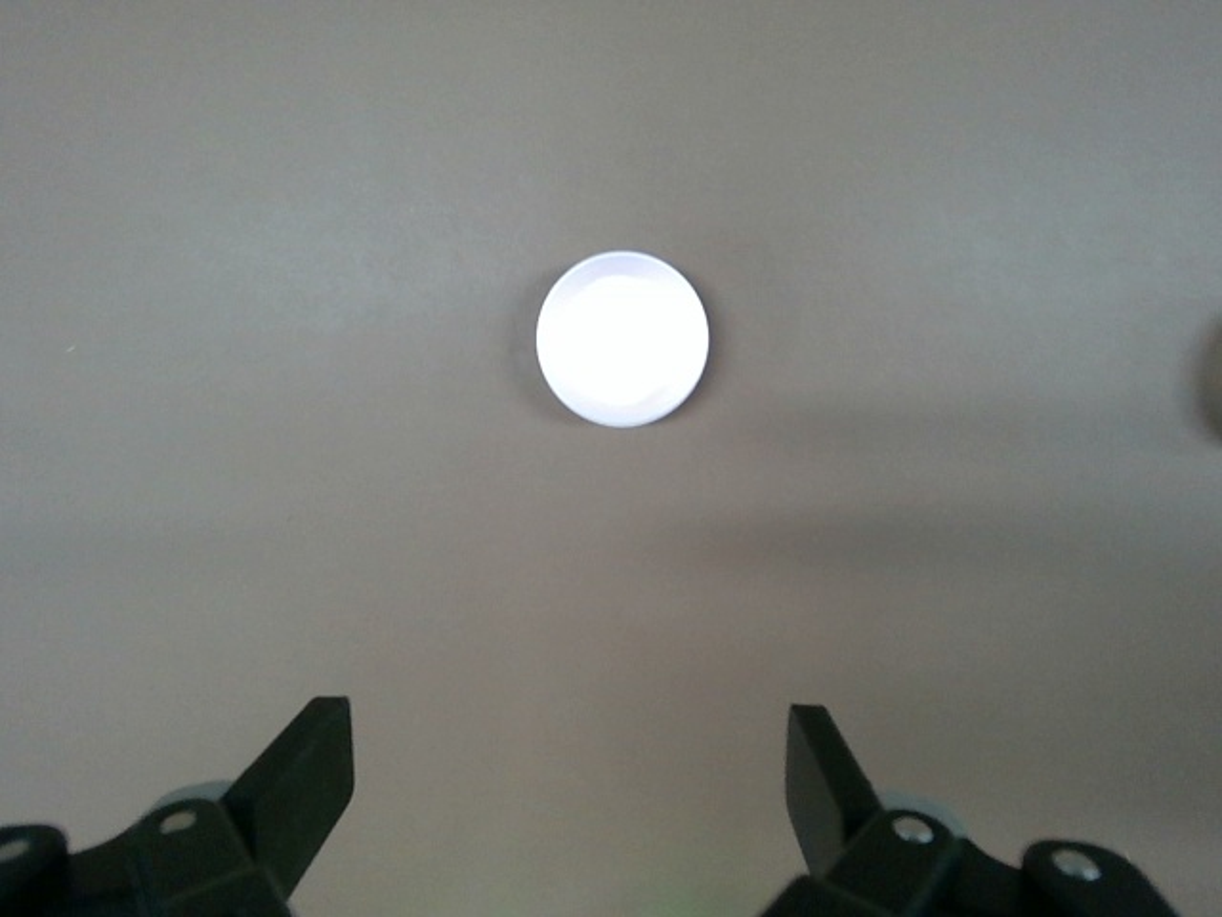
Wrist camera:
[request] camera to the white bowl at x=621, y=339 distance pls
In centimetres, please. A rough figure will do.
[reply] It's 53 centimetres away.
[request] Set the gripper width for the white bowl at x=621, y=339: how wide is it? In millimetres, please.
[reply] Just about 123 millimetres.
